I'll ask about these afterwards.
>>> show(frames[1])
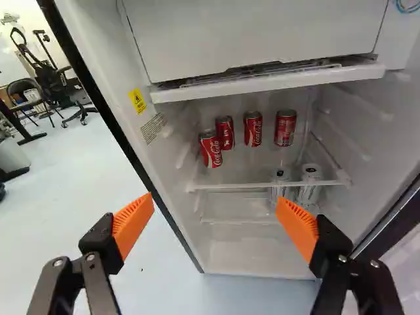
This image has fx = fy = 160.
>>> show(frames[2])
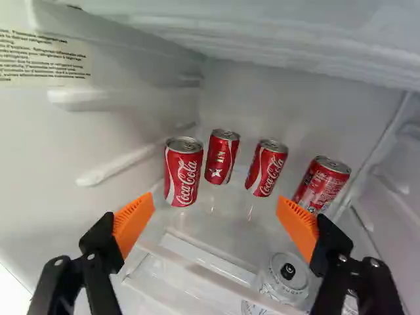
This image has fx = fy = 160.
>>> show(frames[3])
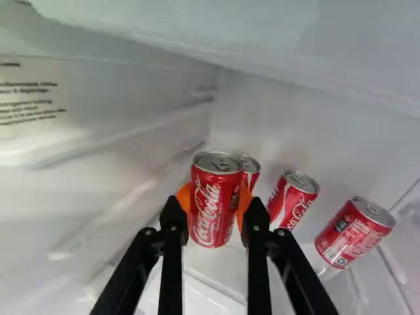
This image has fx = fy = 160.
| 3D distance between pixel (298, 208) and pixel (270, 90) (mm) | 194 |
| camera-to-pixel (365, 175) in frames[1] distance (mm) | 310 |
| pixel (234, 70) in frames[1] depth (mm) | 246 |
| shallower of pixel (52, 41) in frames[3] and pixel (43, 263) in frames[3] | pixel (52, 41) in frames[3] |
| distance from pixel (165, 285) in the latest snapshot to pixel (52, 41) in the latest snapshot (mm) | 138 |
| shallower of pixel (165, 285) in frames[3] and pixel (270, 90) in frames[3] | pixel (165, 285) in frames[3] |
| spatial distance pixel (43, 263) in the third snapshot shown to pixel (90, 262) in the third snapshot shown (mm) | 49 |
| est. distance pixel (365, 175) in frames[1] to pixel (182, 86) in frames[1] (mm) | 390 |
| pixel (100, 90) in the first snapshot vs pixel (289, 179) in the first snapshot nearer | pixel (100, 90) in the first snapshot |
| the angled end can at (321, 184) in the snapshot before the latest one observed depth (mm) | 247 |
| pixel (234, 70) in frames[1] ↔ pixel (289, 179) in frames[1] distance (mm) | 306 |
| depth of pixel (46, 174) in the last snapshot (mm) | 91 |
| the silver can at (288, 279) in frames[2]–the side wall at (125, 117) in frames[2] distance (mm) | 295 |
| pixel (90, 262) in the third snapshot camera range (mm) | 149 |
